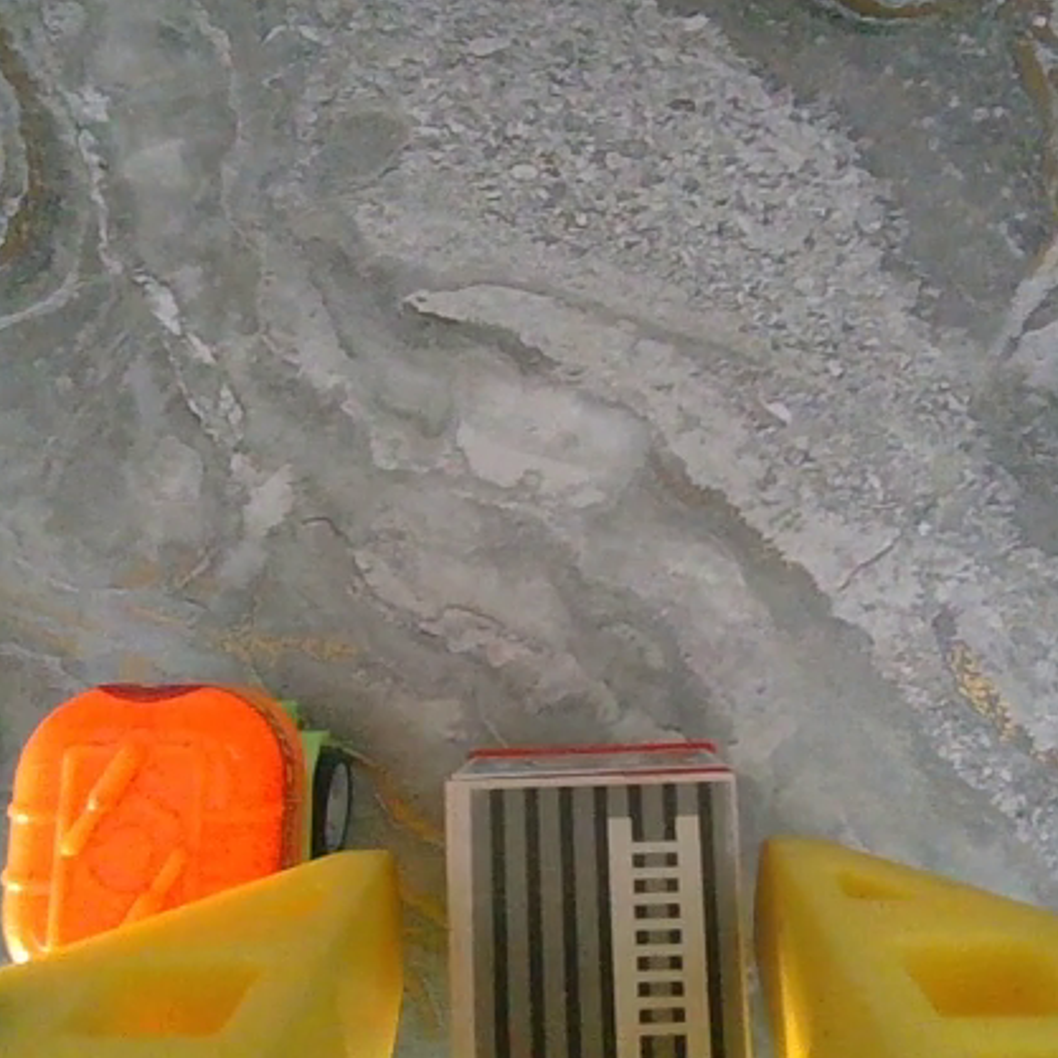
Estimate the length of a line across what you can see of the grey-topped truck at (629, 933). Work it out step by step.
Real size ≈ 2.5 cm
Edges: (451, 941), (745, 929)
Size in pixels = √((745 − 451)² + (941 − 929)²) = 294 px
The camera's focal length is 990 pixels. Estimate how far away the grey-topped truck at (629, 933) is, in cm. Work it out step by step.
Depth = focal length × real size ÷ size in pixels = 990 × 2.5 ÷ 294 = 8.4 cm
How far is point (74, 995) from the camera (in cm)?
6.6
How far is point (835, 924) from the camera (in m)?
0.07
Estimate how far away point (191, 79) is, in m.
0.14
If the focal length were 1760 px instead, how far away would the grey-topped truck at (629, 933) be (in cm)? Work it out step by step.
Depth = focal length × real size ÷ size in pixels = 1760 × 2.5 ÷ 294 = 15.0 cm
